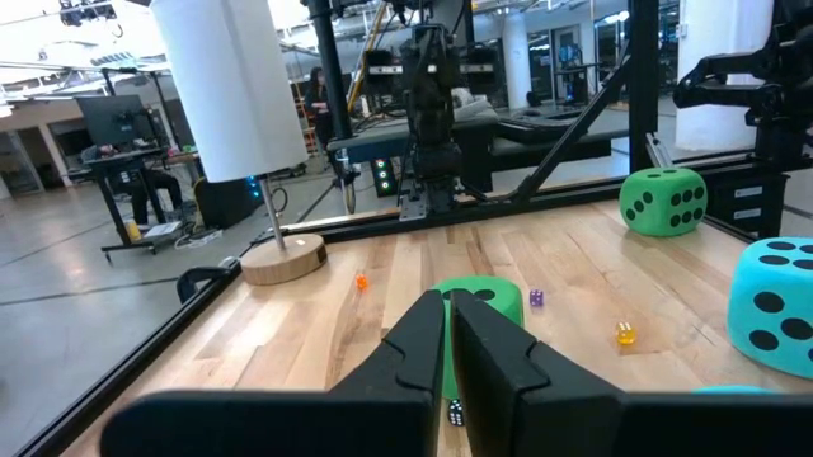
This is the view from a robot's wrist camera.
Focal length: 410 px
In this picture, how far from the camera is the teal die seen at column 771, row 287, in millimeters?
Its depth is about 290 millimetres.
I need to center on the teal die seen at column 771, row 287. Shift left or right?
Pretty sure it's right.
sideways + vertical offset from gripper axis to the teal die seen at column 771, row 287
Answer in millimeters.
Move 247 millimetres right and 81 millimetres down.
